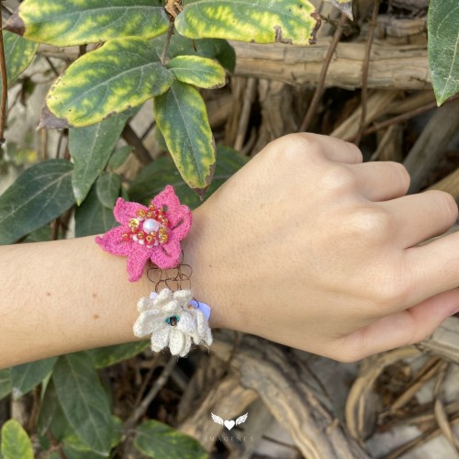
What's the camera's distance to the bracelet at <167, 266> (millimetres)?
roughly 436 millimetres
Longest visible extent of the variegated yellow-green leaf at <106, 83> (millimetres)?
roughly 57 millimetres
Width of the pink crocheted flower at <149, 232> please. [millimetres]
roughly 42 millimetres
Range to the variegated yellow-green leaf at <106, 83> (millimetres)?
roughly 408 millimetres
